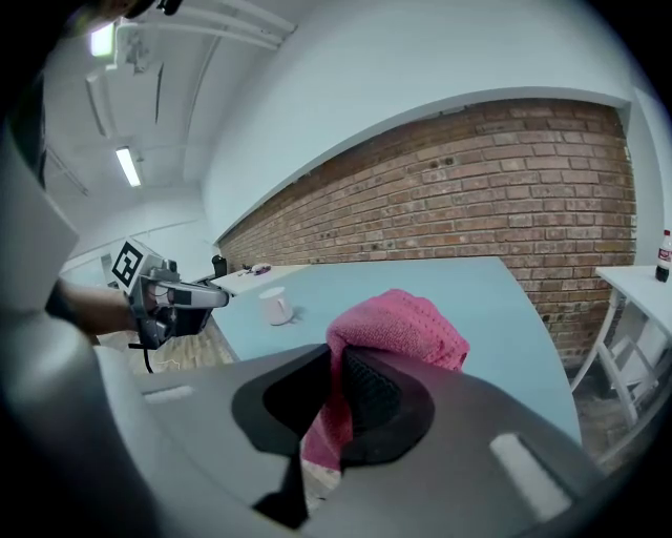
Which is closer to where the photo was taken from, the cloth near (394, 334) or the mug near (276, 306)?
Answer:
The cloth.
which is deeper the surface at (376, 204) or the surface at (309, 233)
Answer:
The surface at (309, 233).
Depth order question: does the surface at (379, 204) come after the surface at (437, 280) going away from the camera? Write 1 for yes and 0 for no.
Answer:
1
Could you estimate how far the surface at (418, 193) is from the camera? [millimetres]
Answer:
665 mm.
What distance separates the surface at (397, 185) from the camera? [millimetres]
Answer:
711 mm.
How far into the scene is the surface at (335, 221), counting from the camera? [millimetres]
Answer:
1011 mm.
